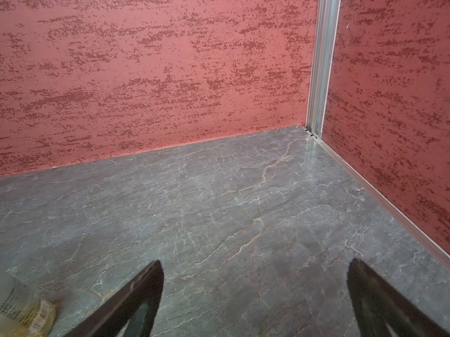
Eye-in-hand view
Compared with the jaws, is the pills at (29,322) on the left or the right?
Left, no doubt.

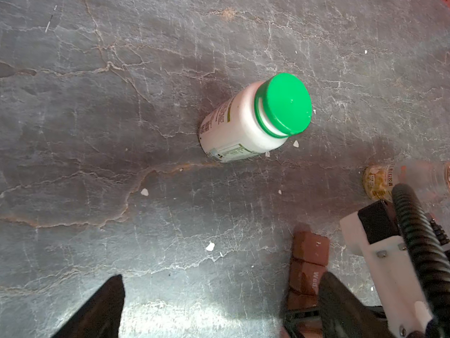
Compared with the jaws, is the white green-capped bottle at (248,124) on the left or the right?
Right, no doubt.

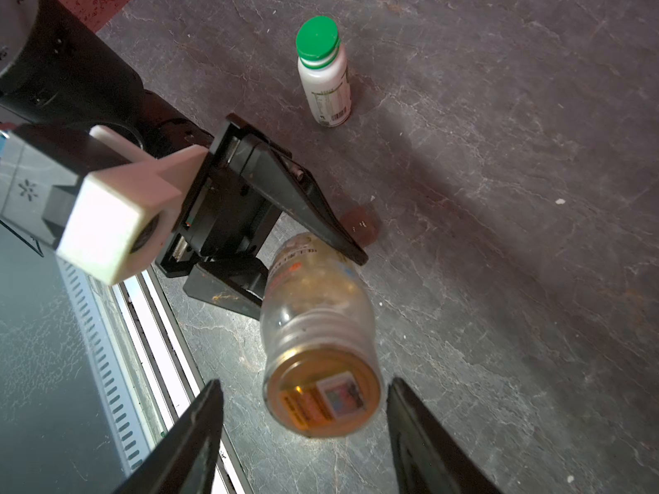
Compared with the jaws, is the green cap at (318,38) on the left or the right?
Right, no doubt.

